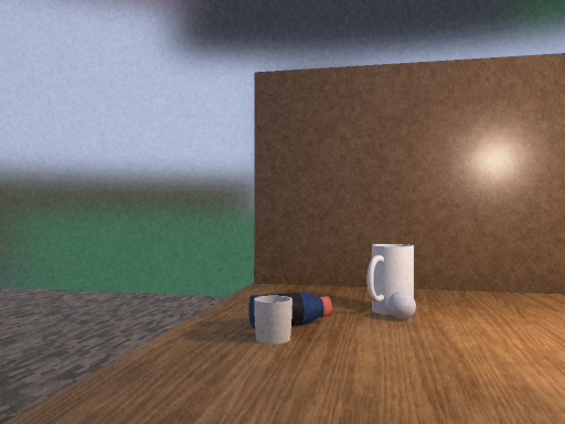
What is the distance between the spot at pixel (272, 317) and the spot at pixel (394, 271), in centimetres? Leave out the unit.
26
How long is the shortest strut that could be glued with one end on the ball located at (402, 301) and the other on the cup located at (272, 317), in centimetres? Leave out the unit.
18
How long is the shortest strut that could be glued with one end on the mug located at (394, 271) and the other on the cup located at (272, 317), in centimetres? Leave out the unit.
17
